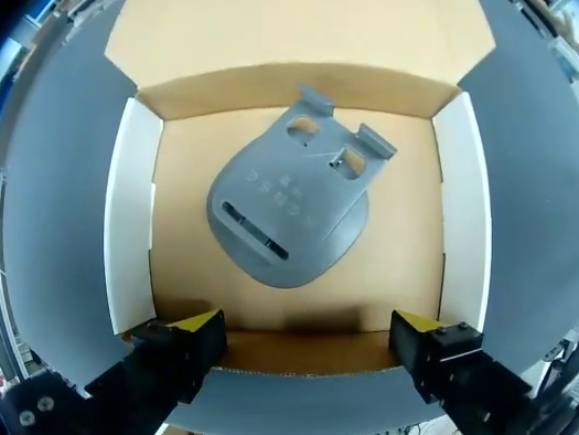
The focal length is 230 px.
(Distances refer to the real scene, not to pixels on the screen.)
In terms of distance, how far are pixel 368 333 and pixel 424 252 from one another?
61 millimetres

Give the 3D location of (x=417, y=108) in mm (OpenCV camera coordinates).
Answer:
(83, -74, 125)

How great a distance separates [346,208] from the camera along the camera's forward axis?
0.118 meters

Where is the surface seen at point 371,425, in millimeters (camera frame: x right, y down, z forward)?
(59, 158, 115)

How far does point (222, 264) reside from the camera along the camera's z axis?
0.135m

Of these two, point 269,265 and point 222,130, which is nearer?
point 269,265

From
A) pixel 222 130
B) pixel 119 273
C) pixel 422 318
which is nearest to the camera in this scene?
pixel 422 318

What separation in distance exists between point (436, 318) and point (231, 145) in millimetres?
175

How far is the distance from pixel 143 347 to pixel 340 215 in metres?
0.108

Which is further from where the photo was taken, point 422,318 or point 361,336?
point 361,336

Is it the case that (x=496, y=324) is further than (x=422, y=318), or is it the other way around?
(x=496, y=324)

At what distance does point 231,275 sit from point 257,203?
47 mm

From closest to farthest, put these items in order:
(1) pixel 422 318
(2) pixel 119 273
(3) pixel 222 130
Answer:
(1) pixel 422 318 → (2) pixel 119 273 → (3) pixel 222 130

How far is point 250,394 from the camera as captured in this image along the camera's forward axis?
0.411ft

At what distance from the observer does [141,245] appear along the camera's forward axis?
13.5 cm

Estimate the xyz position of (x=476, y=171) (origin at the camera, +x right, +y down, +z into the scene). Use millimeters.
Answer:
(102, -28, 96)

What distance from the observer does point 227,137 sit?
142 mm

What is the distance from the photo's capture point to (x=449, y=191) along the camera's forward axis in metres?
0.120

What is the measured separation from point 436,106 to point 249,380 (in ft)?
0.724

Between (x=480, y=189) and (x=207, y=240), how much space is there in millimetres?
162

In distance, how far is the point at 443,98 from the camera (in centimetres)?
10.8

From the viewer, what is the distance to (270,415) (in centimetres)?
12.3

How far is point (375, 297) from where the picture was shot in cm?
12.4
